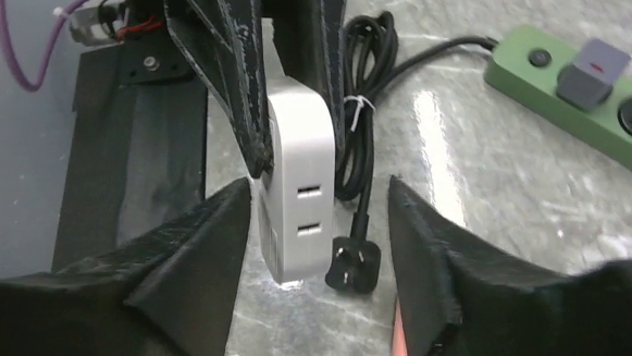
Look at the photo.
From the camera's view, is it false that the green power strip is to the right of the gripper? No
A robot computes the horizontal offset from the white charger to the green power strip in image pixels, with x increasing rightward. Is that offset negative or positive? Positive
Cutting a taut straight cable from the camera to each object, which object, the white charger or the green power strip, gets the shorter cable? The white charger
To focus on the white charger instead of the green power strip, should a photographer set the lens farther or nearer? Nearer
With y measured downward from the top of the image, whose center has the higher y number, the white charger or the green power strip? The white charger
